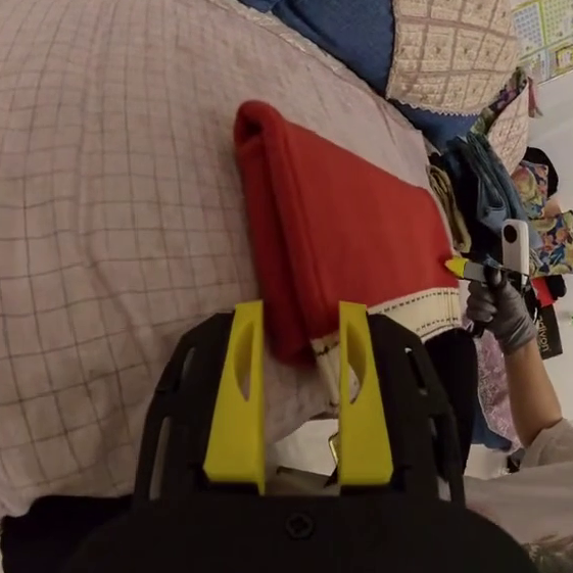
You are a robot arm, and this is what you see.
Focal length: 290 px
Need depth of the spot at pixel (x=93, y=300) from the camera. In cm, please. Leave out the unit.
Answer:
14.8
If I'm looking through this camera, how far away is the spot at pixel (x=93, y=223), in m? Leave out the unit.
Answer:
0.160
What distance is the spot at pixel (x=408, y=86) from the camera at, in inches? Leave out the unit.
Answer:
28.5
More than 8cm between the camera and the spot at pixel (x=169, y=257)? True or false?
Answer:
True.
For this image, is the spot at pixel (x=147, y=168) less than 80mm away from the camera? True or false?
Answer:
False.
